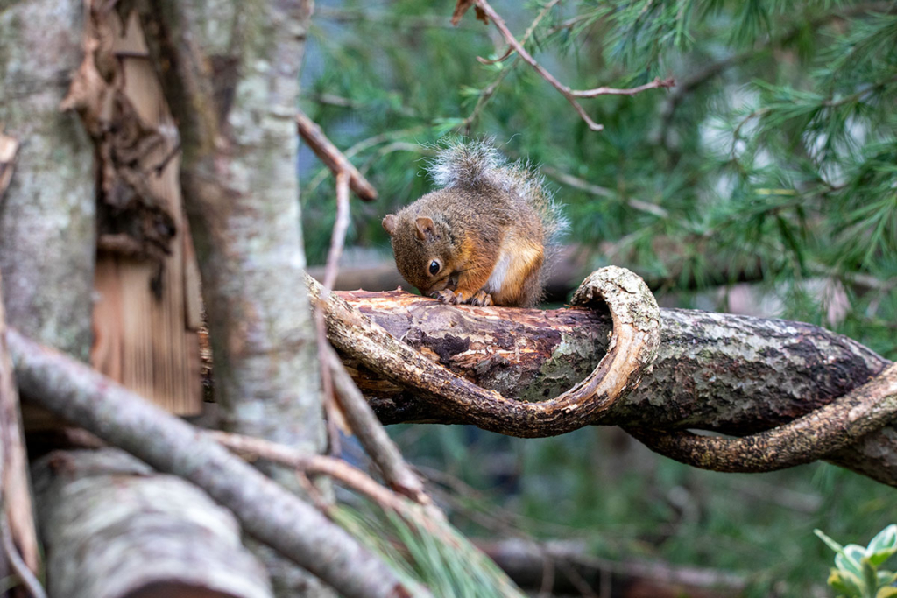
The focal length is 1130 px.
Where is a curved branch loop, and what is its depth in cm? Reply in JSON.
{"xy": [491, 404], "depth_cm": 80.2}
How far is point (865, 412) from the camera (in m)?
0.924
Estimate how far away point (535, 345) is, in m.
0.907
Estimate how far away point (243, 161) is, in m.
0.525
